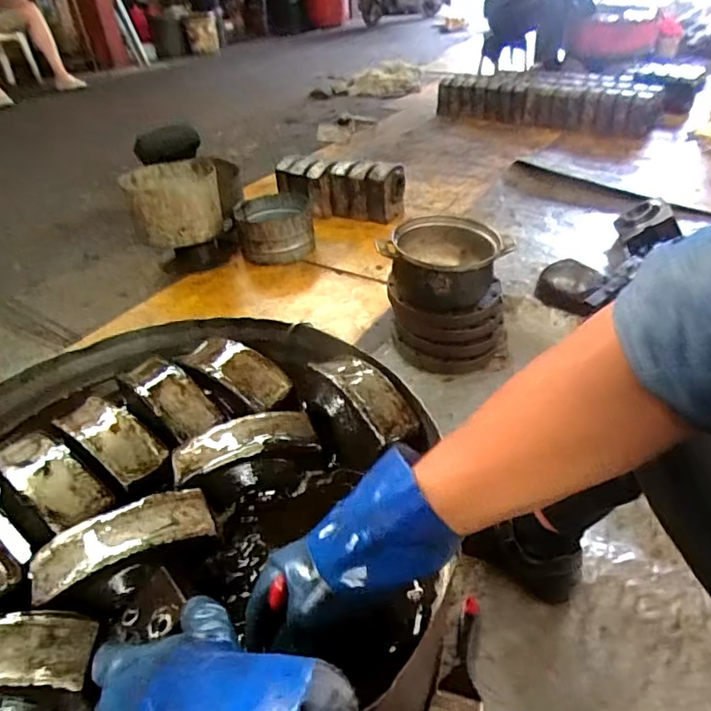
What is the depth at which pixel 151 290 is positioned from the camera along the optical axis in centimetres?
188.2

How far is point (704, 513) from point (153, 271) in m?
1.864

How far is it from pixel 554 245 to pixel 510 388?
164.3 centimetres

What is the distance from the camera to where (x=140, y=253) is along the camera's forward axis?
6.310ft

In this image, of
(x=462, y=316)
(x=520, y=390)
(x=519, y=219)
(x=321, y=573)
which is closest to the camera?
(x=520, y=390)

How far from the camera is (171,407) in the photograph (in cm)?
62.3

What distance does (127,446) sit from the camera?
1.898 feet

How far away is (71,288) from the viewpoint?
1.805 meters

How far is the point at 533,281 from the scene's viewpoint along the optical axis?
1.664m

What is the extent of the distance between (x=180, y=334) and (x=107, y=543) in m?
0.347

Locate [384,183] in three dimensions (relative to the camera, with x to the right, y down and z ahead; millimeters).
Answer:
(113, -666, 2028)

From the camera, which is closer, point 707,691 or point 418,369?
point 707,691

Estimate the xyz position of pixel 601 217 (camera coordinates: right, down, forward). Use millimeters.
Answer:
(936, -524, 1996)

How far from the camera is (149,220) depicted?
1.680 m

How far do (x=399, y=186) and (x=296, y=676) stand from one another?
1971 mm

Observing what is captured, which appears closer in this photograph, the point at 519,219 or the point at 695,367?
the point at 695,367

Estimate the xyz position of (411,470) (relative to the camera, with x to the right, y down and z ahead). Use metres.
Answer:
(0.042, 0.086, 0.392)

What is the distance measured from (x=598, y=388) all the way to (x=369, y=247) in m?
1.668

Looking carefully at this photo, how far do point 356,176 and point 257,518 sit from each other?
177.0 centimetres

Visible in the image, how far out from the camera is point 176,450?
23.03 inches

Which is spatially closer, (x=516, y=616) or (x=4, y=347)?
(x=516, y=616)

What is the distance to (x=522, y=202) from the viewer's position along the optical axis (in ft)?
7.090

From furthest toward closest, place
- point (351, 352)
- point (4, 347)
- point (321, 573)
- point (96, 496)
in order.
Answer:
point (4, 347) → point (351, 352) → point (96, 496) → point (321, 573)
